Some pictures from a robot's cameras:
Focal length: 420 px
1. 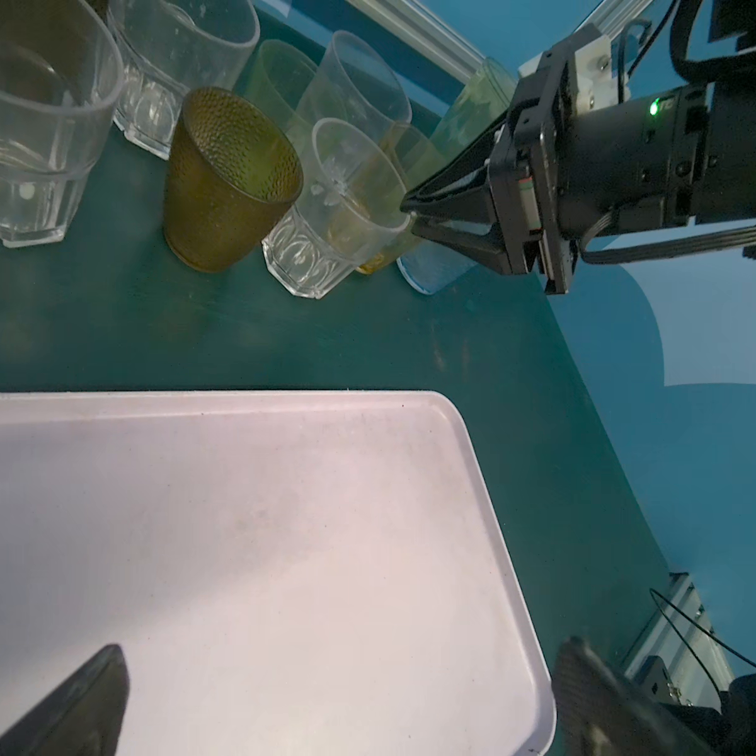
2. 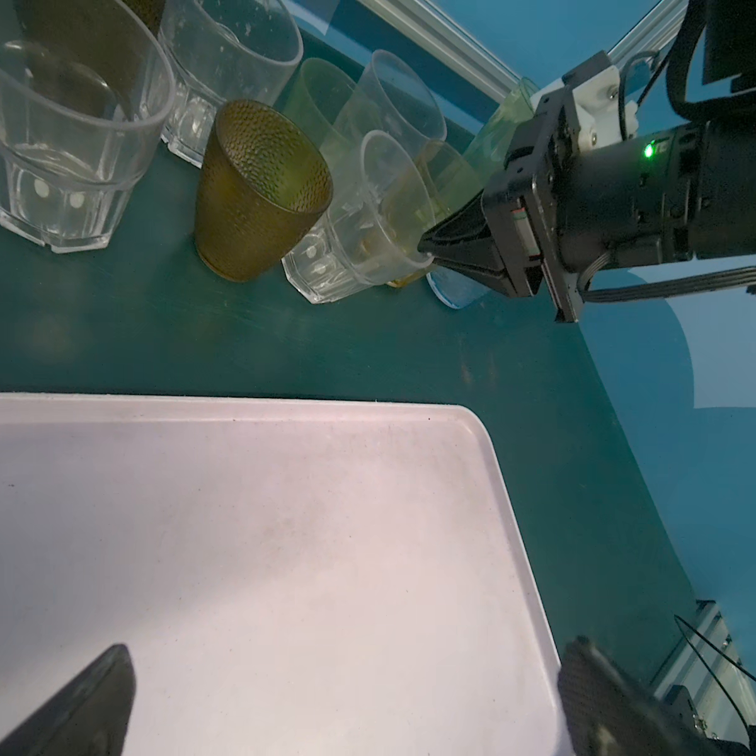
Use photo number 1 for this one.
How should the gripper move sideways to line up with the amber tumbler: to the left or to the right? left
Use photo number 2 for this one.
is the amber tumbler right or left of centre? left
